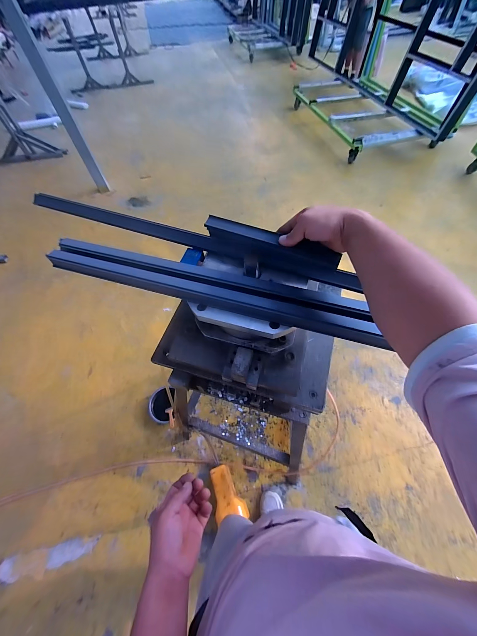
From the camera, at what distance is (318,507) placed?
119.7 cm

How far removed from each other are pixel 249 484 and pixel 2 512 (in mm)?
1203

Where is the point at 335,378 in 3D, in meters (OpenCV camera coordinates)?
(0.602, 0.373, 1.570)

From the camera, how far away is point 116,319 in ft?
5.960

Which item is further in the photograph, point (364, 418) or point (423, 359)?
point (364, 418)

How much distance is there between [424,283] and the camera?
28.6cm

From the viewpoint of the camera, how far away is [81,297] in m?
2.016

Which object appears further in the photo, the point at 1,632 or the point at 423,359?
the point at 1,632

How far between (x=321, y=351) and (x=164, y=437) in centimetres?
117.6

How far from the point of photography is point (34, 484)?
1.300 m

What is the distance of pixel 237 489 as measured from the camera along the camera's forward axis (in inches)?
49.61

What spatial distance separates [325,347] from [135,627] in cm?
53.5

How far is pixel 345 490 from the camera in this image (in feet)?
4.064

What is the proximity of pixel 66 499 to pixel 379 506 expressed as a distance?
153.2 centimetres

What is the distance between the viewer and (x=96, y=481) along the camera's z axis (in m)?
1.321

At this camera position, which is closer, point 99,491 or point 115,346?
point 99,491

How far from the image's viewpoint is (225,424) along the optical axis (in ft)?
4.689

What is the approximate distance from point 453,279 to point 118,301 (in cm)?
198.0

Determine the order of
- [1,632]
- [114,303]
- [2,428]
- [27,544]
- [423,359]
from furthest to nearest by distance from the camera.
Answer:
1. [114,303]
2. [2,428]
3. [27,544]
4. [1,632]
5. [423,359]

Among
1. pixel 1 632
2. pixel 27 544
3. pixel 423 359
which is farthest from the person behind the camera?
pixel 27 544

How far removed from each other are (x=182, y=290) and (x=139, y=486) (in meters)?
1.307

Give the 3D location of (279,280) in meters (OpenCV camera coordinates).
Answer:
(0.081, -0.073, 0.496)

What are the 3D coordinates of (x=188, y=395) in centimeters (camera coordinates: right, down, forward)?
(-22.5, 35.0, 114.2)
